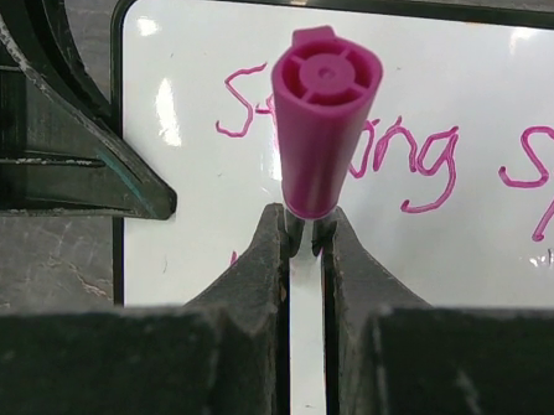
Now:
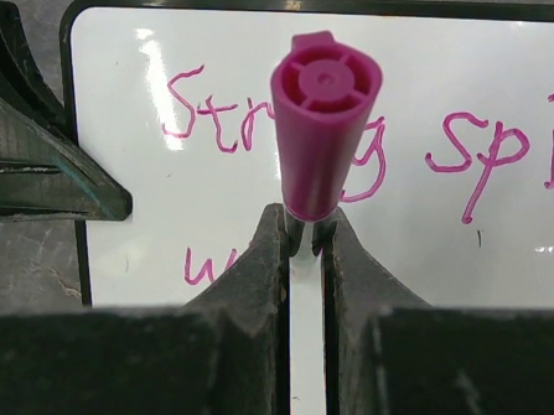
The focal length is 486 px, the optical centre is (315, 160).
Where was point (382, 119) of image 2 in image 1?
[456, 129]
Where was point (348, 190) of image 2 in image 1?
[413, 200]
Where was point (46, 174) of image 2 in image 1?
[89, 167]
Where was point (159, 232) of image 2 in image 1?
[202, 234]
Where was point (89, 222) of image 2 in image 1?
[129, 219]
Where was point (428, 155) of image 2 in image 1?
[502, 169]
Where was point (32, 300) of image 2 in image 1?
[50, 295]
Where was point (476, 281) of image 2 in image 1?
[543, 301]
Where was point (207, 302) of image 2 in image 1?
on the gripper
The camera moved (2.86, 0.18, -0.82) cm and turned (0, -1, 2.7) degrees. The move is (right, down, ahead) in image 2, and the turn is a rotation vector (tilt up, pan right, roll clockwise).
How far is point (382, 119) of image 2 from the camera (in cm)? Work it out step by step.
In image 1: (456, 129)
Lens distortion: small
Corrected for the turn = (456, 129) rotated by (0, 1, -2.7) degrees = (464, 122)
Parallax in x = 464 - 382 = 82 px
Pixels from centre = 464 - 315 = 149 px
Depth = (focal length * move right - pixels from centre * move ahead) / parallax = (486 * 2.86 - 149 * (-0.82)) / 82 = (1389.96 - (-122.18)) / 82 = 1512.14 / 82 = 18.4 cm
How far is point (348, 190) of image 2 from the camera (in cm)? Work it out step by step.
In image 1: (413, 200)
Lens distortion: small
Corrected for the turn = (413, 200) rotated by (0, 1, -2.7) degrees = (424, 195)
Parallax in x = 424 - 348 = 76 px
Pixels from centre = 424 - 315 = 109 px
Depth = (focal length * move right - pixels from centre * move ahead) / parallax = (486 * 2.86 - 109 * (-0.82)) / 76 = (1389.96 - (-89.38)) / 76 = 1479.34 / 76 = 19.5 cm
